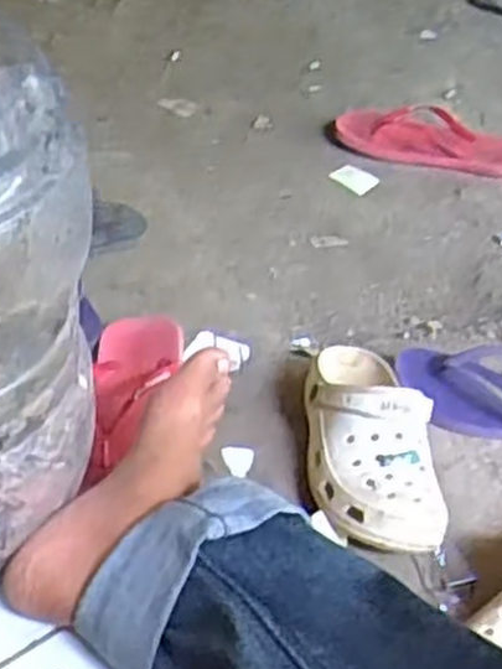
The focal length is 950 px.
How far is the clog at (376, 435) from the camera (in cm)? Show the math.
Edges: (355, 345), (386, 551)
True span ≈ 18.4 cm
Span in pixels = √((386 - 355)² + (551 - 345)²) = 208 px
Depth = focal length × true span / span in pixels = 950 × 18.4 / 208 = 84.0 cm
